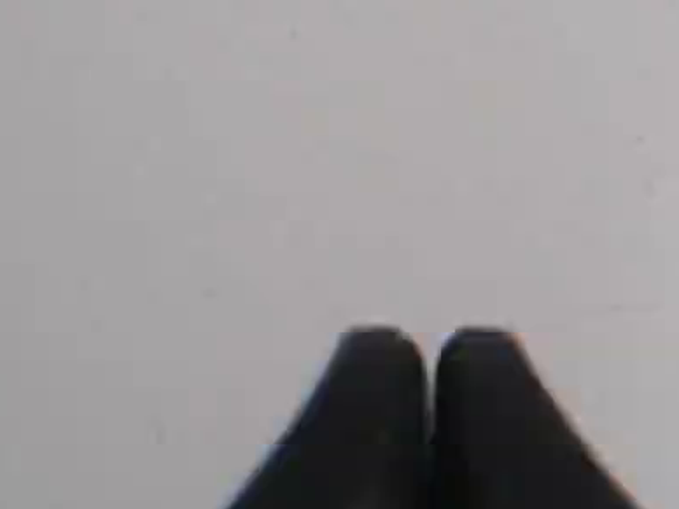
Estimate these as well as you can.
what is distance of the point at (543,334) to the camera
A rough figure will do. 0.36 m
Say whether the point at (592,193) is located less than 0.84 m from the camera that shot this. yes
